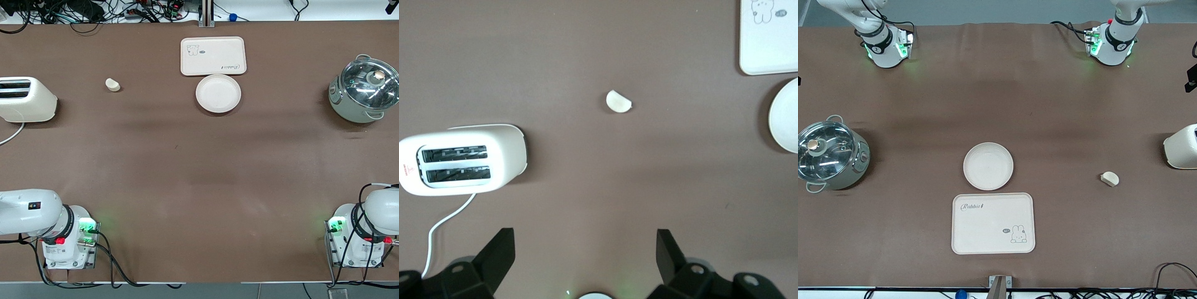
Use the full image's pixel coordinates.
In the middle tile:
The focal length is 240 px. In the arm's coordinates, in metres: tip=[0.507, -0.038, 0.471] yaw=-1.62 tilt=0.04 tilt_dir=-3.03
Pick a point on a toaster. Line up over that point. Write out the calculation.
Toaster: at (461, 159)
Where the gripper would land: (595, 153)
Error right in the picture ≈ -0.264 m
Error up in the picture ≈ 0.014 m (as if seen from straight overhead; perspective puts the point's pixel below the landing spot)
Picture right, in the arm's axes = (cos(yaw), sin(yaw)) = (cos(-1.62), sin(-1.62)) = (-0.049, -0.999)
Picture up, in the arm's axes = (-sin(yaw), cos(yaw)) = (0.999, -0.049)
Move = error right * picture right + error up * picture up = -0.264 * (-0.049, -0.999) + 0.014 * (0.999, -0.049) = (0.027, 0.263) m
Target = tip + move = (0.507, -0.038) + (0.027, 0.263) = (0.534, 0.225) m
Distance to move = sqrt(0.027^2 + 0.263^2) = 0.264 m
Lined up before moving (within 0.02 m)? 0.264 >= 0.02, so no
